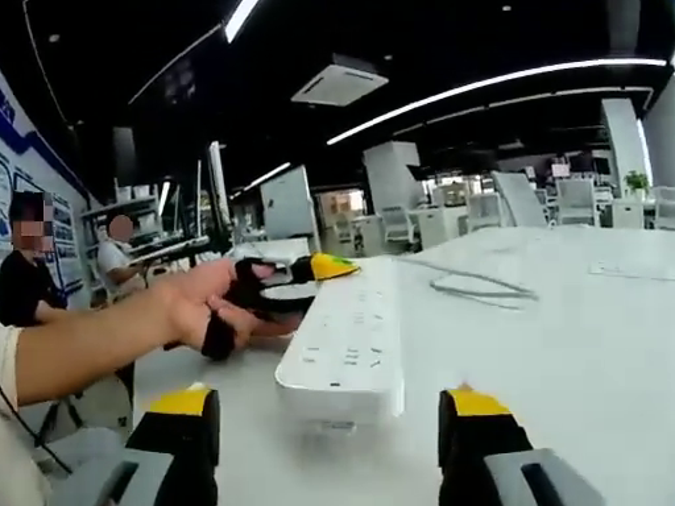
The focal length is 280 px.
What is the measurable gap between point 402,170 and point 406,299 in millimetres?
5267

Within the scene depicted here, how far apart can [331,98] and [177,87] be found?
295.9 centimetres

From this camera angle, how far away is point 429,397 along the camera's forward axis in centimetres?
17.0

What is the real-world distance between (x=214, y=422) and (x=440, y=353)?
204 millimetres

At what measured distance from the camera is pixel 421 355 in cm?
23.1

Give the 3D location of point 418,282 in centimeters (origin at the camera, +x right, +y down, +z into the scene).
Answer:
(14.0, 5.0, 46.4)

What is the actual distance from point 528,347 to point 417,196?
5.428 metres

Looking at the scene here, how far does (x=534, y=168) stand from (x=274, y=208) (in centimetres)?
489.3

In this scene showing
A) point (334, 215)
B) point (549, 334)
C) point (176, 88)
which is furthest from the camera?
point (334, 215)

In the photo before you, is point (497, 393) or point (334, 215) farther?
point (334, 215)

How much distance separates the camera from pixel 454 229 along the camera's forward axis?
3514 millimetres

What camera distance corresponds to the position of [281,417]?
0.566 feet

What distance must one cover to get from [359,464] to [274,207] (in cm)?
285.9

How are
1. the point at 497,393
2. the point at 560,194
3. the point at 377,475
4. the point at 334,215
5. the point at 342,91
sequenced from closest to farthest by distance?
the point at 377,475 < the point at 497,393 < the point at 560,194 < the point at 342,91 < the point at 334,215

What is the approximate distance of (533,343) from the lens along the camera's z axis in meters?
0.198

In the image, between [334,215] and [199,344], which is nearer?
[199,344]

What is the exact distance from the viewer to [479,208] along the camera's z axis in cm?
338.0

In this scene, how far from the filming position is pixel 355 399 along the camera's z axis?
93 millimetres

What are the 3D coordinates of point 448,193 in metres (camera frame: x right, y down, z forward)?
(2.050, -1.120, 4.756)

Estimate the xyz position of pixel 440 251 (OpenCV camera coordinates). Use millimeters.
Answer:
(276, -7, 706)

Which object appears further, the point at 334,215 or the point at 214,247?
the point at 334,215

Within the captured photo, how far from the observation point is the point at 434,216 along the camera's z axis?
136.36 inches

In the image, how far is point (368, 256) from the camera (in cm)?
450.0
